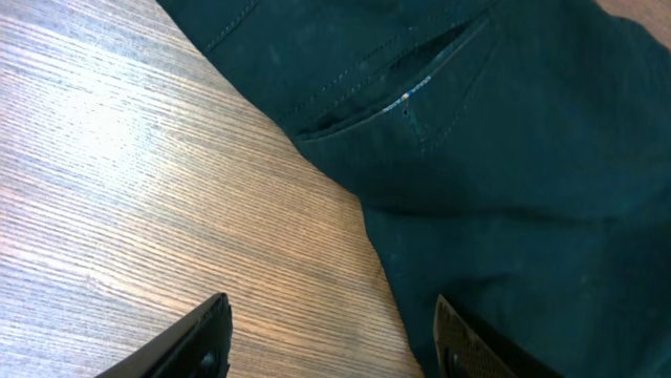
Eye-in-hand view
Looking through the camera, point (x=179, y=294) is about 0.201 m away.
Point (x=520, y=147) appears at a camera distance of 0.170 m.
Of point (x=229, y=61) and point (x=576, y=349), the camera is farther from point (x=576, y=349).
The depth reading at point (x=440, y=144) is 0.157 m.
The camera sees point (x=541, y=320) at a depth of 0.229 m.
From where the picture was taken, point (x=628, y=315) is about 0.219 m away.
